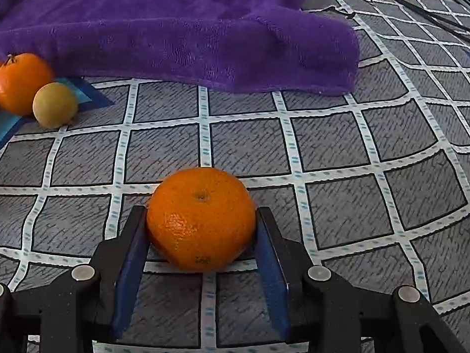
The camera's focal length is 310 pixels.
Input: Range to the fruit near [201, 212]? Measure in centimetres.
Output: Roughly 10.1 centimetres.
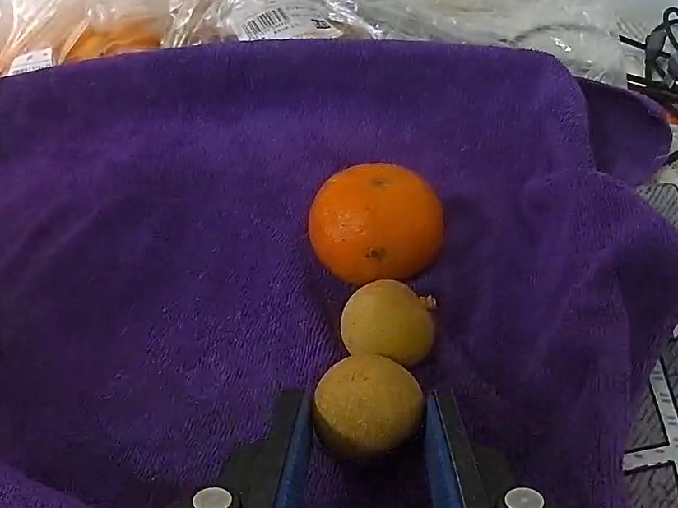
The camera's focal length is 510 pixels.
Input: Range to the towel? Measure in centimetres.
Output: Roughly 19.4 centimetres.
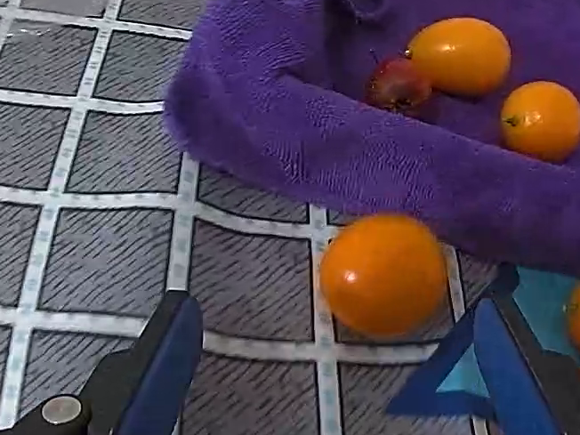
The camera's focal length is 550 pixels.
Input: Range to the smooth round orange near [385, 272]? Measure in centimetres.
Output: Roughly 13.5 centimetres.
